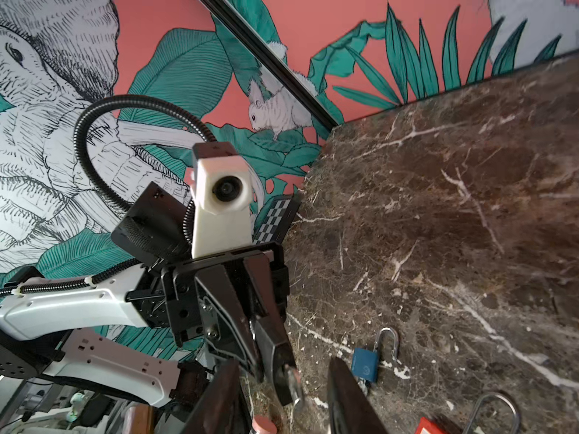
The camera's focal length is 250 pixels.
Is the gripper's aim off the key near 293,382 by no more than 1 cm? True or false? False.
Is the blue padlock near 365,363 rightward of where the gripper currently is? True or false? True.
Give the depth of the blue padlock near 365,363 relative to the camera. Approximately 33.7 cm.
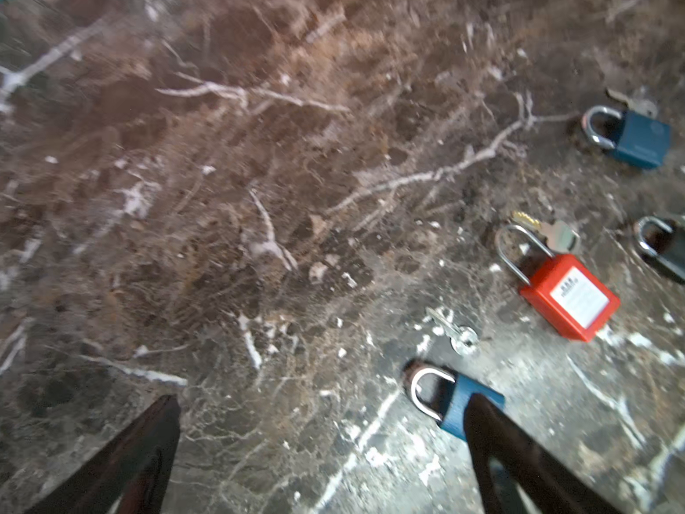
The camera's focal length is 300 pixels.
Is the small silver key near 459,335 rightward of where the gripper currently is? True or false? True.
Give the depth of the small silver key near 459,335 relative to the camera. Approximately 22.0 cm.
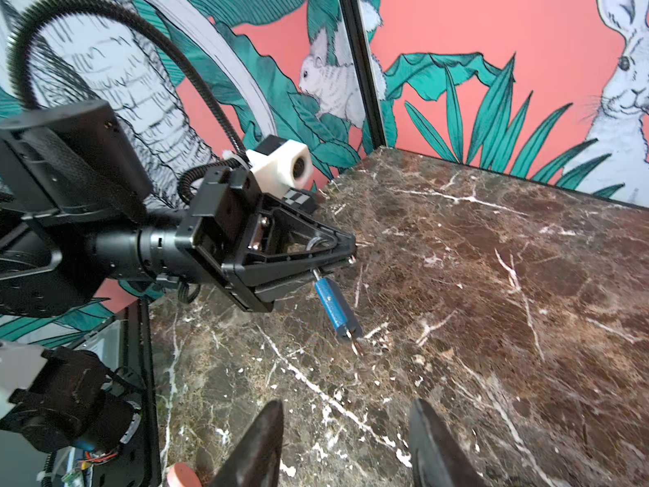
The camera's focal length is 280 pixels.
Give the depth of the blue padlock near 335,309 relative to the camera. Approximately 17.7 cm.
